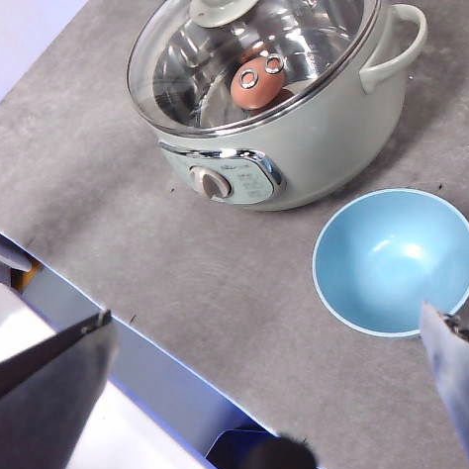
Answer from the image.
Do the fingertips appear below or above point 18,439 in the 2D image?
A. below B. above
B
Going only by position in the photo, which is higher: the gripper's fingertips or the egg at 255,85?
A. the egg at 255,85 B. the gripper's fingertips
A
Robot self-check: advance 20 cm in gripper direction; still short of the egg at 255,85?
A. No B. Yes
B
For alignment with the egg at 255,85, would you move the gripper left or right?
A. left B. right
A
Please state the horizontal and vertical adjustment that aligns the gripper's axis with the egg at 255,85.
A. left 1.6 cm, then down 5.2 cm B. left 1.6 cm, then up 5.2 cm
B
